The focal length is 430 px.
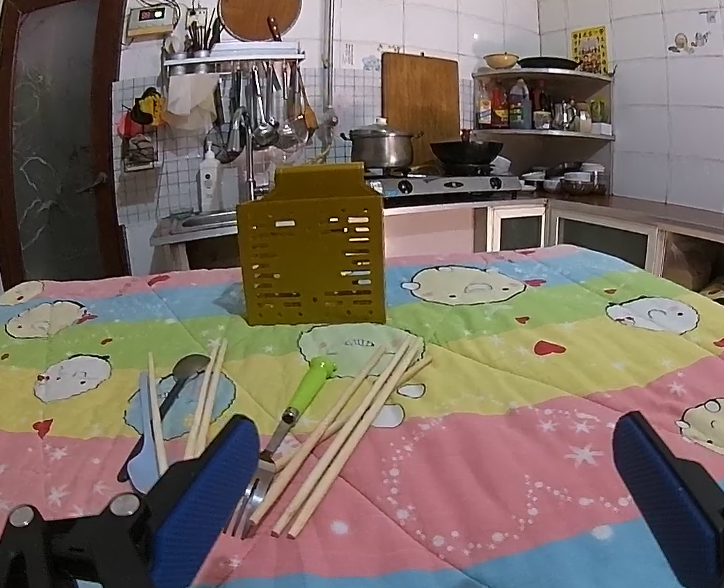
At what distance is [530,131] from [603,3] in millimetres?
923

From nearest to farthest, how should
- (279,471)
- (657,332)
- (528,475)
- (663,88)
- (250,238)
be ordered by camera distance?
(528,475)
(279,471)
(657,332)
(250,238)
(663,88)

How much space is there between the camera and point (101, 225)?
1558 mm

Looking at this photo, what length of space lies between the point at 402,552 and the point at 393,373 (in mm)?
170

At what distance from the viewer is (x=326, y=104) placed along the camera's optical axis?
1.770 m

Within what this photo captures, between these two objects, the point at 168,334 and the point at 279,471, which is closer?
the point at 279,471

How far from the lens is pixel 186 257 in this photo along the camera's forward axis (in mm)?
1350

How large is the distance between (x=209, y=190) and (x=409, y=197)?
0.810m

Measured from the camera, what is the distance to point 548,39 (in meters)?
2.065

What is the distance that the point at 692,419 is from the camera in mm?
210

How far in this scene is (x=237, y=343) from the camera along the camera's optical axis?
406 millimetres

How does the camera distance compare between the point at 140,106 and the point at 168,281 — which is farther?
the point at 140,106

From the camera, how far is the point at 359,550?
0.171 metres

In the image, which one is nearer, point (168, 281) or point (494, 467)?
point (494, 467)

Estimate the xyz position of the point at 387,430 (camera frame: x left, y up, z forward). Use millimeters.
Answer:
(-14, -86, 261)

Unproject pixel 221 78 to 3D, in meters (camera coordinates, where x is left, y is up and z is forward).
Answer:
(0.596, 0.852, 1.512)

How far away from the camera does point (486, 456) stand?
0.226 m

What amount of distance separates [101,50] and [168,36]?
12.21 inches

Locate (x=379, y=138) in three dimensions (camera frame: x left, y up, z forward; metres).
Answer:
(-0.051, 0.575, 1.524)

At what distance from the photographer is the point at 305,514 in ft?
0.630

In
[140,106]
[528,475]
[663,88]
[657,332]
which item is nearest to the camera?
[528,475]

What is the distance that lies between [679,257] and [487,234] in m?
0.744

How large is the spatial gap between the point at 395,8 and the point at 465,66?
50.1 centimetres
